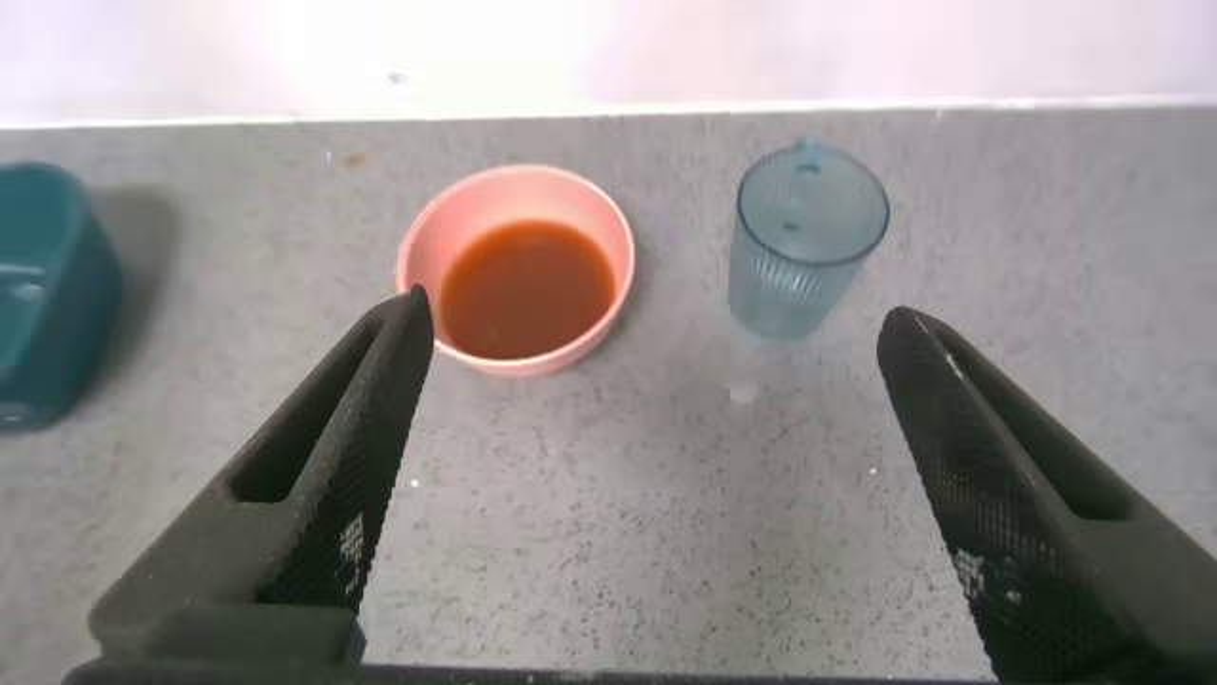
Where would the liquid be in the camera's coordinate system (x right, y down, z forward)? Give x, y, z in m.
[-0.053, -0.043, 0.438]
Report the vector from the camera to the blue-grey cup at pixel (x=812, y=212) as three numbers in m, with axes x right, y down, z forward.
[0.132, -0.087, 0.390]
